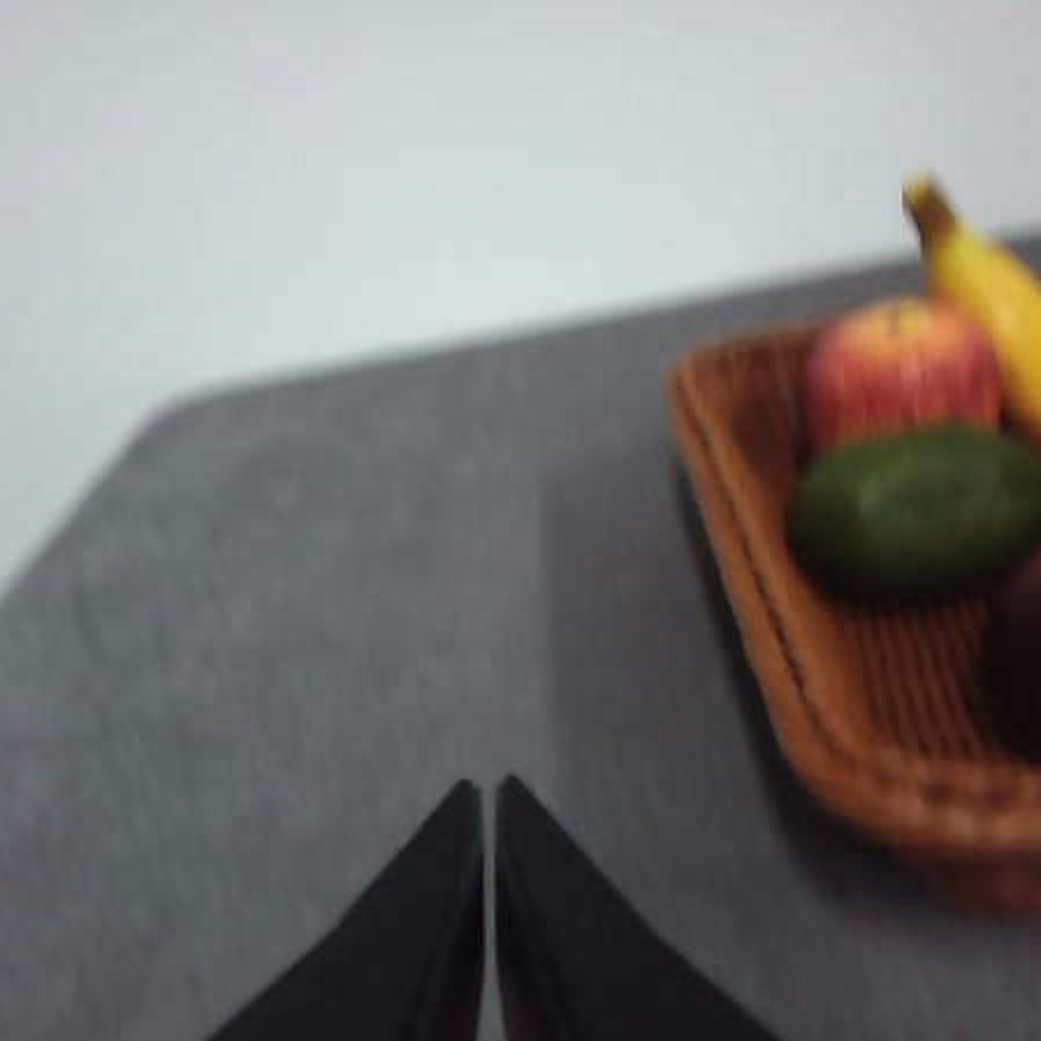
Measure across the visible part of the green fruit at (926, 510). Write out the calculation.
Actual span: about 5.2 cm
Opposite edges: (909, 430), (944, 593)
Apparent span = sqrt((944 - 909)^2 + (593 - 430)^2) = 167 px
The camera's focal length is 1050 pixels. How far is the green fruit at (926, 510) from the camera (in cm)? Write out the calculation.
Distance = focal length * actual span / apparent span = 1050 * 5.2 / 167 = 32.7 cm
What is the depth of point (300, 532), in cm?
51.0
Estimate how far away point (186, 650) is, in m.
0.432
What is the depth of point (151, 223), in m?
0.696
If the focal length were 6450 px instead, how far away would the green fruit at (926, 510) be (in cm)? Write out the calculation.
Distance = focal length * actual span / apparent span = 6450 * 5.2 / 167 = 200.8 cm
